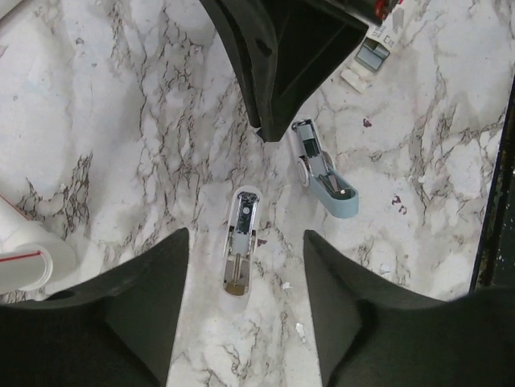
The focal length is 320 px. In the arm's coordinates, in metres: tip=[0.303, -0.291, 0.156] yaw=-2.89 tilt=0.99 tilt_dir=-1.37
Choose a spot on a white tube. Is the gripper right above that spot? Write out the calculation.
White tube: at (22, 268)
Going straight down, the gripper lands at: (241, 235)
Offset right in the image: about -0.142 m
Offset up in the image: about -0.021 m
Image right, in the arm's axes = (cos(yaw), sin(yaw)) = (cos(-2.89), sin(-2.89)) = (-0.969, -0.249)
Image up, in the arm's axes = (-sin(yaw), cos(yaw)) = (0.249, -0.969)
Move = offset right * image right + offset up * image up = -0.142 * (-0.969, -0.249) + (-0.021) * (0.249, -0.969) = (0.132, 0.056) m
Goal = tip + move = (0.303, -0.291) + (0.132, 0.056) = (0.435, -0.235) m
Length of the move = sqrt(0.132^2 + 0.056^2) = 0.143 m
Lined up (within 0.02 m)? 0.143 >= 0.02, so no
